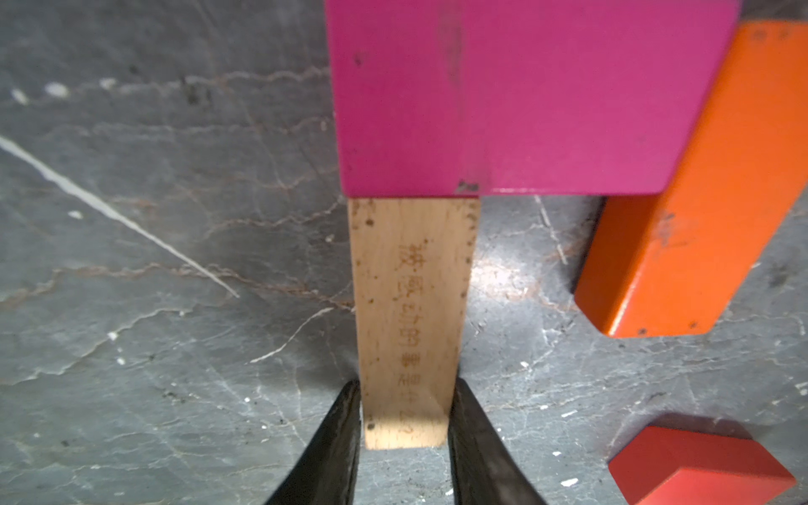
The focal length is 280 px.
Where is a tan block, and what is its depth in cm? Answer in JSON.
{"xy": [409, 306], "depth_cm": 6.1}
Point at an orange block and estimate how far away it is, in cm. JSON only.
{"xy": [682, 210], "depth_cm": 5.4}
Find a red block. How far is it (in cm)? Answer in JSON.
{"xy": [699, 473], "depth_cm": 10.4}
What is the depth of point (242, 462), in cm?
10.9
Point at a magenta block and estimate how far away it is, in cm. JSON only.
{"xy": [503, 96], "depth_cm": 4.4}
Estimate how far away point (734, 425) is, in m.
0.12
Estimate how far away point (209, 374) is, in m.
0.09
